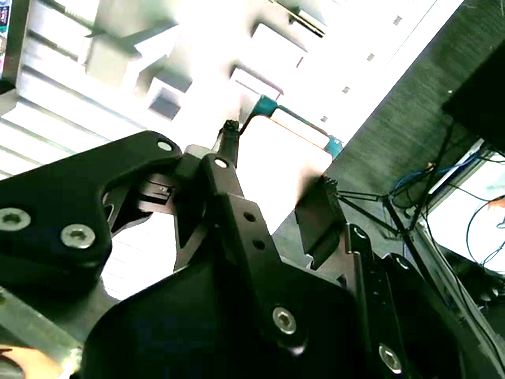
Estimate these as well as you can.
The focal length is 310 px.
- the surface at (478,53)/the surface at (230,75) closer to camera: surface at (230,75)
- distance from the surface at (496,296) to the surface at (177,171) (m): 2.10
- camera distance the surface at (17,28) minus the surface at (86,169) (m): 0.22
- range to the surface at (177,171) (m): 0.10
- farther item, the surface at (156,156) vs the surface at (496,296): surface at (496,296)
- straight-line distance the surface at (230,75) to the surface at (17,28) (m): 0.21
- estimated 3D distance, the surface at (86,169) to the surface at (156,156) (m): 0.02
